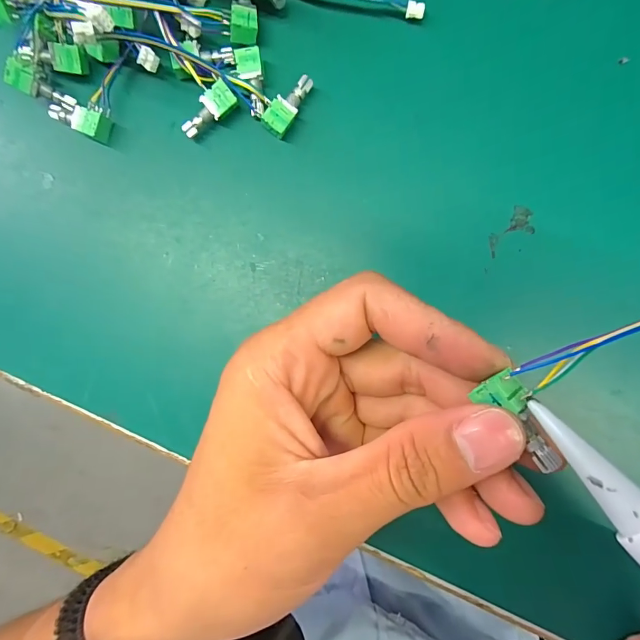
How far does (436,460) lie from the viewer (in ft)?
0.358

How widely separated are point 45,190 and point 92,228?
0.090m

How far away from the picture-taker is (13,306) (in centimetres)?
58.2

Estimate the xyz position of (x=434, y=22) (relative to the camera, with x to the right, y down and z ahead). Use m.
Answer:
(0.053, -0.136, 0.182)

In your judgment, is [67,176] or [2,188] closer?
[2,188]

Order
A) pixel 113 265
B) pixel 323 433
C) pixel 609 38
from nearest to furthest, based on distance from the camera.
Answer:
pixel 323 433 → pixel 609 38 → pixel 113 265

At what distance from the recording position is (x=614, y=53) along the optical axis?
0.175 metres

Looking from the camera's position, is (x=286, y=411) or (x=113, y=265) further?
(x=113, y=265)

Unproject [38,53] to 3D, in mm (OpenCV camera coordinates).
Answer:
(-129, -122, 182)

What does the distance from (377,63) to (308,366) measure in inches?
5.92

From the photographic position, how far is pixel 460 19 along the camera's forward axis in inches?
7.17

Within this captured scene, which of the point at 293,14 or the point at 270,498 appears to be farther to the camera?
the point at 293,14

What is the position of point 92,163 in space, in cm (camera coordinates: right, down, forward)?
(-37.9, -26.1, 66.2)

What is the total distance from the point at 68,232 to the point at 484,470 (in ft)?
2.412

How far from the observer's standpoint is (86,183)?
664 millimetres

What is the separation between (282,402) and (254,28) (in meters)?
0.167

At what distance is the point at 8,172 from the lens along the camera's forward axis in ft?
1.832

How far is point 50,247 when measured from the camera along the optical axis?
0.629 m

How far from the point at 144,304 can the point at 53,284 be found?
0.548 ft

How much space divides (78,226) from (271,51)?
61.0 cm

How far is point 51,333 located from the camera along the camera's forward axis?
639 mm

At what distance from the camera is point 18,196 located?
1.886 ft

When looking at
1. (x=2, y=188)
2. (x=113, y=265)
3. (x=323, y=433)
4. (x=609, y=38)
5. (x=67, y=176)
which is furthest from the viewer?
(x=113, y=265)
